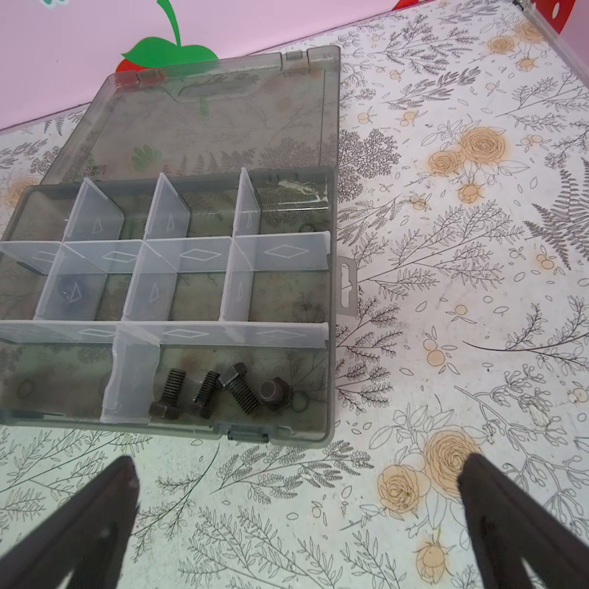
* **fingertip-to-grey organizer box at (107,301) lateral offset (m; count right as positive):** -0.177
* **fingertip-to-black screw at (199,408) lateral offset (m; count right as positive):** -0.071
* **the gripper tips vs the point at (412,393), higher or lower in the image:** lower
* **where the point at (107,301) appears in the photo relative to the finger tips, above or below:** above
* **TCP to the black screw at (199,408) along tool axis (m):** 0.118
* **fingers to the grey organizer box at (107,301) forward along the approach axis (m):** 0.212
